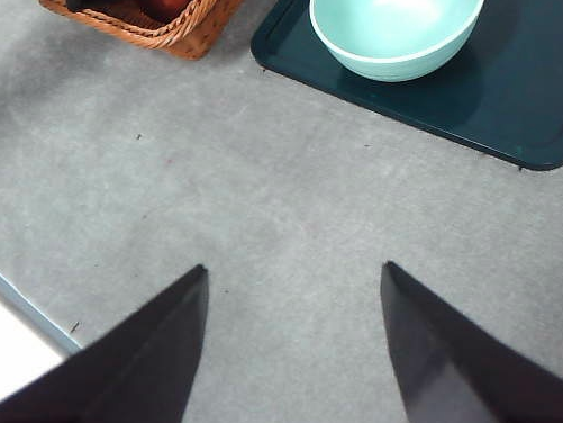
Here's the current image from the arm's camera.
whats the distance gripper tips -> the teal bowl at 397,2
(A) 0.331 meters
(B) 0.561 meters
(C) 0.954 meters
(A) 0.331 meters
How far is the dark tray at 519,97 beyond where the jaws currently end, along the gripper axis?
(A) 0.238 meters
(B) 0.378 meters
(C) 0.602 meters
(A) 0.238 meters
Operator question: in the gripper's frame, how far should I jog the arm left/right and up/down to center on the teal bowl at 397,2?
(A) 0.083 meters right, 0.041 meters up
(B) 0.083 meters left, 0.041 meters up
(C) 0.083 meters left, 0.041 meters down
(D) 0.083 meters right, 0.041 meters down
(A) 0.083 meters right, 0.041 meters up
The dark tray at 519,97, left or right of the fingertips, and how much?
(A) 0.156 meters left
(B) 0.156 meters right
(B) 0.156 meters right
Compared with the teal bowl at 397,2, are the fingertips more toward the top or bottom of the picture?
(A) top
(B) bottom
(B) bottom
